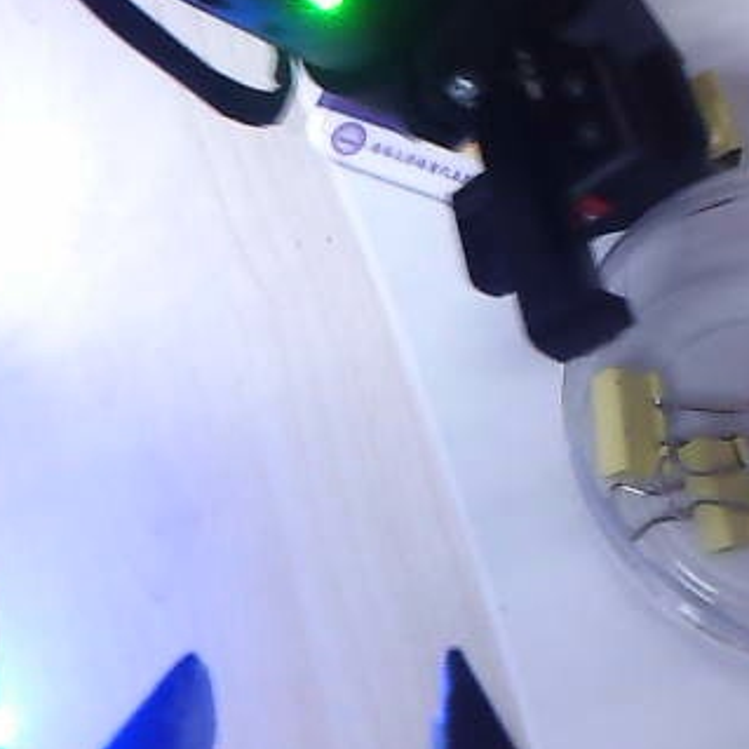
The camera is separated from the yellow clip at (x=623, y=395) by 26.2 cm.
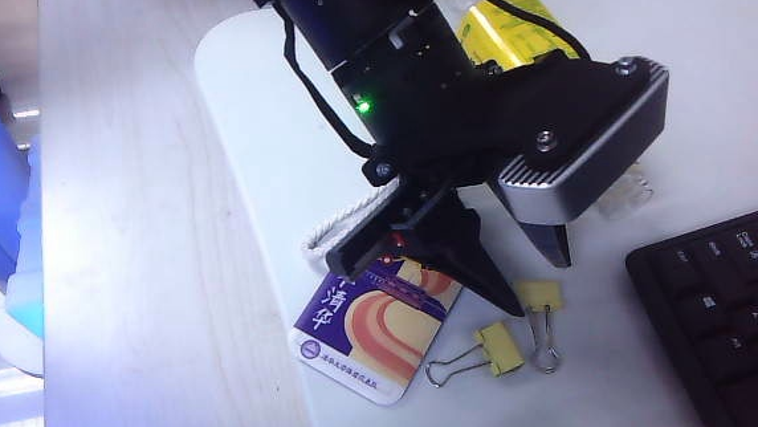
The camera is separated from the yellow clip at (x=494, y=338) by 32.1 cm.
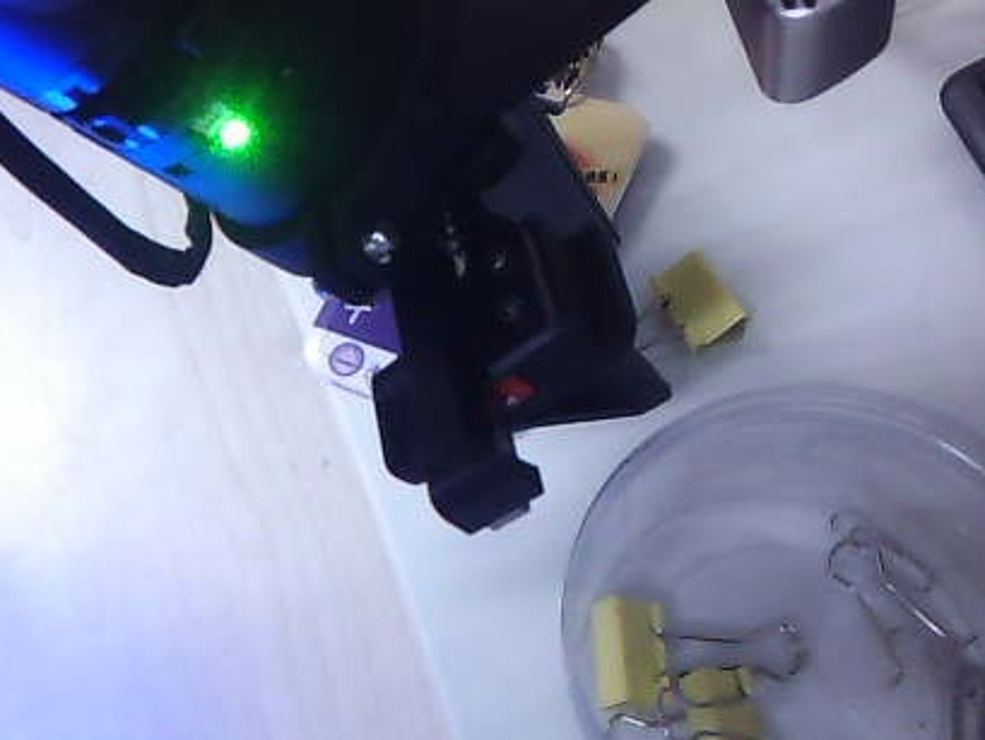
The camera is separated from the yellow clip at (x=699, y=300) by 30.0 cm.
